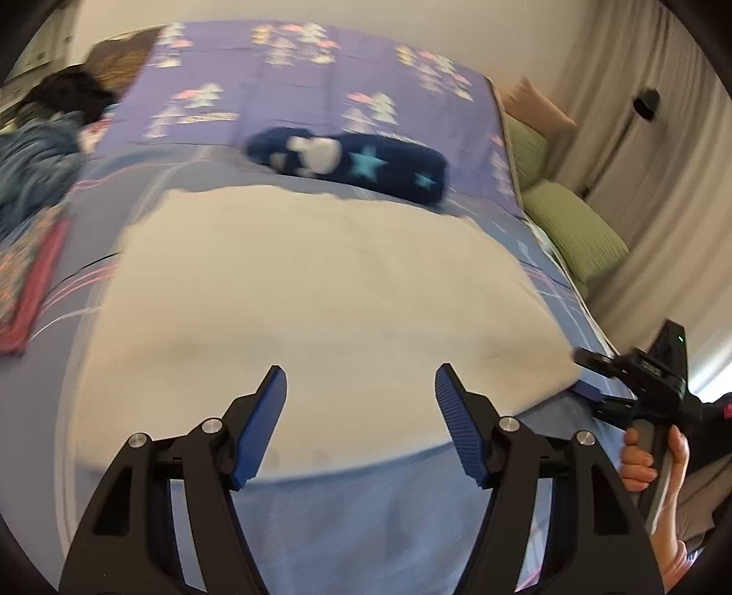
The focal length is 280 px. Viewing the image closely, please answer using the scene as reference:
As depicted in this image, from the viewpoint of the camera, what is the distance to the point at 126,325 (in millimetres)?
146

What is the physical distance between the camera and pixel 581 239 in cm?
83.8

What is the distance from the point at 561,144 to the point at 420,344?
160.9 centimetres

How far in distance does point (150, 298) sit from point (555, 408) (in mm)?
372

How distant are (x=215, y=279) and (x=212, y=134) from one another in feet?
1.875

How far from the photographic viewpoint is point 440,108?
0.871 meters

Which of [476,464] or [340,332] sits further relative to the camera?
[340,332]

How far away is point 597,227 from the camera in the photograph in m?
0.816

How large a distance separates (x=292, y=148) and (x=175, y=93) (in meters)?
0.664

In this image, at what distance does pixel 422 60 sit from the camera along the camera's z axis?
0.865m

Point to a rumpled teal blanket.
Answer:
(32,160)

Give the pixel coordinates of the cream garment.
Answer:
(316, 293)

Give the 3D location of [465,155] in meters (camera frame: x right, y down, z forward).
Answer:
(0.376, -0.515, 0.879)

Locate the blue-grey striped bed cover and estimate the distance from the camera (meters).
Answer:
[366,517], 0.121 meters

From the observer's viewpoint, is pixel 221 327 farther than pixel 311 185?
No

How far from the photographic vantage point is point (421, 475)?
0.147 m

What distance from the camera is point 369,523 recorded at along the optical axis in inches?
4.68

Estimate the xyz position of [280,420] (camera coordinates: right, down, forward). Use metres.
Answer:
(-0.048, 0.072, 0.149)

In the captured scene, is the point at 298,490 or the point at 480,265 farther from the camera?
the point at 480,265

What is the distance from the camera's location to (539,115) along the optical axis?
3.171 feet

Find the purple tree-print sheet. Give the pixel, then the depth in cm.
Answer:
(320, 87), 71.0 cm
